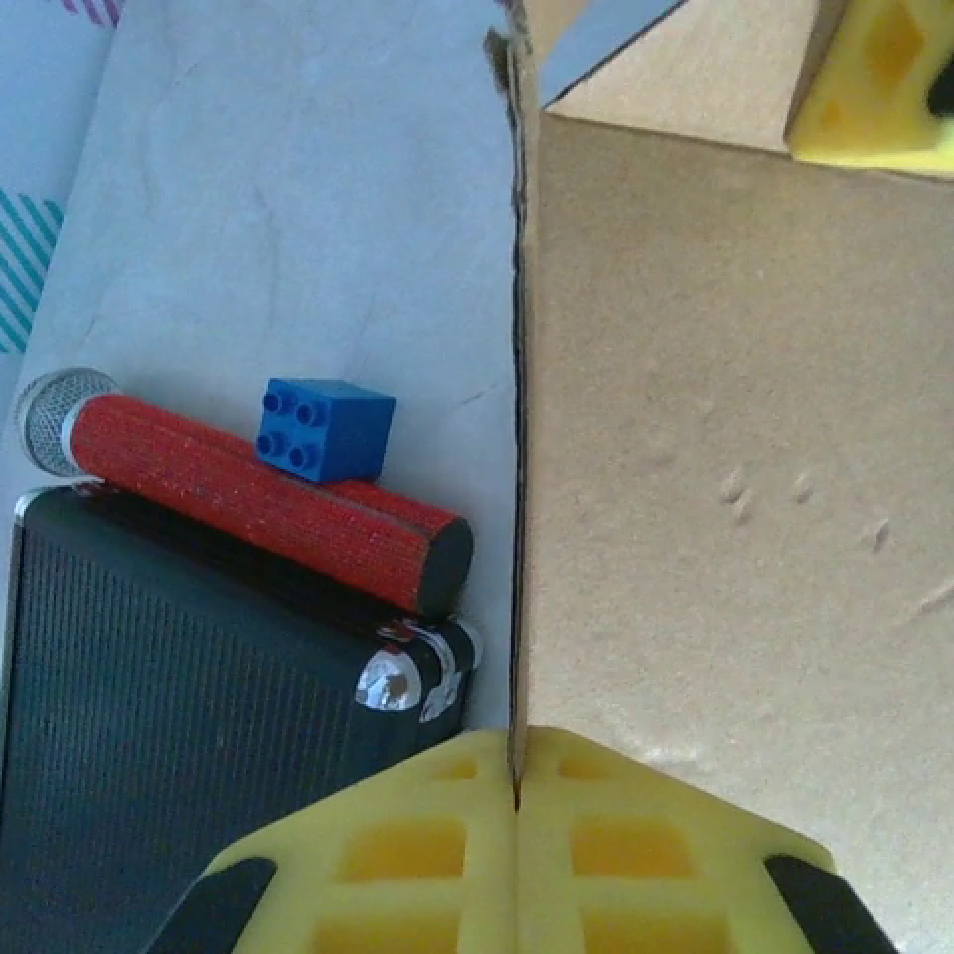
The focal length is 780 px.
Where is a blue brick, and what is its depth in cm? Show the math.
Location: (322, 428)
Endpoints: (262, 417), (387, 443)
Apparent span = sqrt((387 - 262)^2 + (443 - 417)^2) = 128 px
Actual span: about 4.8 cm
Depth = focal length * actual span / apparent span = 780 * 4.8 / 128 = 29.2 cm
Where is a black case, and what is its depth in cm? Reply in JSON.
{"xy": [199, 686], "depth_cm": 28.1}
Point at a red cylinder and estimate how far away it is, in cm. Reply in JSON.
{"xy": [390, 545], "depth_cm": 27.2}
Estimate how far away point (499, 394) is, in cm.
28.8
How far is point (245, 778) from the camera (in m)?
0.273
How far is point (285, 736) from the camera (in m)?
0.263
